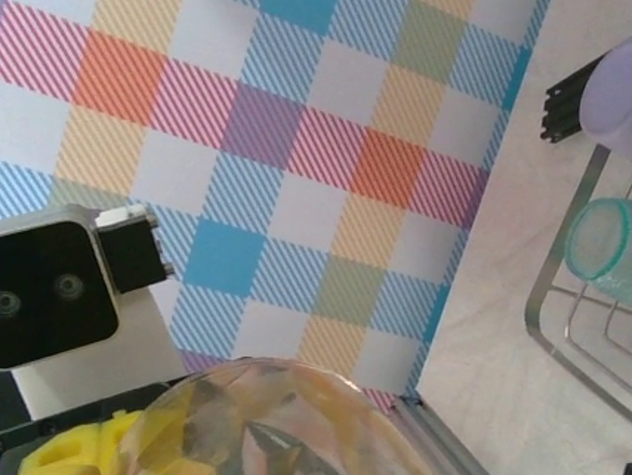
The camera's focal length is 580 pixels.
For the point at (76, 299) and the point at (575, 329), whose distance to the camera is larger? Reply in plain English. The point at (575, 329) is the more distant one.
The point at (281, 455) and the point at (589, 107): distance? Reply in plain English. Roughly 0.322 m.
Need to know if the point at (281, 455) is further from the camera than the point at (305, 290). No
Is it the point at (51, 142) or the point at (589, 107) that's farther from the camera? Reply in plain English. The point at (51, 142) is further away.
What depth does the camera see the point at (486, 304) at? Reply in plain English. It's about 0.673 m away.
What's the distance between the point at (305, 290) and the point at (51, 142)? Reply in plain English. Roughly 0.355 m in a straight line.
Can you measure the point at (76, 299) to the point at (486, 304)? Reply in plain English. About 0.565 m.
